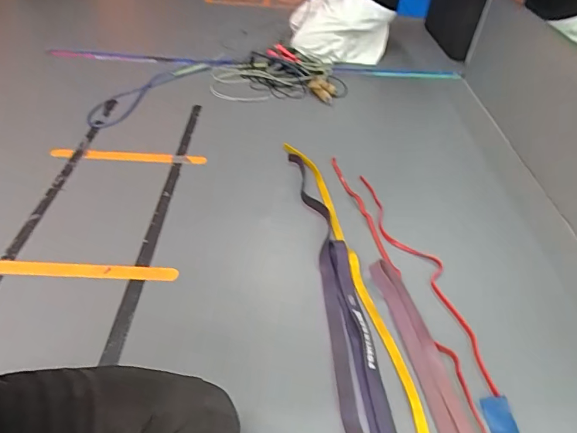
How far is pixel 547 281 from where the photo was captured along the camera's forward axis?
1230 mm

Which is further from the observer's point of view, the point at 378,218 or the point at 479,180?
the point at 479,180

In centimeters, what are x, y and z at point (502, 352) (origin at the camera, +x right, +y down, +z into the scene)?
(67.7, 43.0, 132.3)

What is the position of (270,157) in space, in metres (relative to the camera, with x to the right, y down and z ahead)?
(-0.061, -0.206, 1.456)

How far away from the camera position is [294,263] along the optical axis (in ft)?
3.805

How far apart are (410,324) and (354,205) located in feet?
1.423

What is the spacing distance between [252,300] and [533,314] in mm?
864

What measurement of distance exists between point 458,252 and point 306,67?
41.51 inches

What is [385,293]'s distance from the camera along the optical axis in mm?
1017

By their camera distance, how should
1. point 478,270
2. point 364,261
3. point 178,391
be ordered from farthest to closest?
1. point 478,270
2. point 364,261
3. point 178,391

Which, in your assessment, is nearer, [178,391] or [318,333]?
[178,391]

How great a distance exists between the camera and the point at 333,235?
114.6 cm

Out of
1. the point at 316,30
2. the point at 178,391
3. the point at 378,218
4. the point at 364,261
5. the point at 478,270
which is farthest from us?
the point at 316,30

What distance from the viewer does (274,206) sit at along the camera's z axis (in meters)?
1.312

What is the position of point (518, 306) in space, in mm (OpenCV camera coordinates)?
(721, 283, 1309)

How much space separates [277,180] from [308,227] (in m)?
0.252

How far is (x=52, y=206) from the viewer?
1230 mm

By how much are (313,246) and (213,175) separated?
466 millimetres

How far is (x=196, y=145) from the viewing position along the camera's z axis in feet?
5.025

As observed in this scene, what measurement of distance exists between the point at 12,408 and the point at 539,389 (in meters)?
1.316

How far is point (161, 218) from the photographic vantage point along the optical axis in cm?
118.9

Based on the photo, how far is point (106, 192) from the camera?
1.306 metres

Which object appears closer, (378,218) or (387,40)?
(378,218)
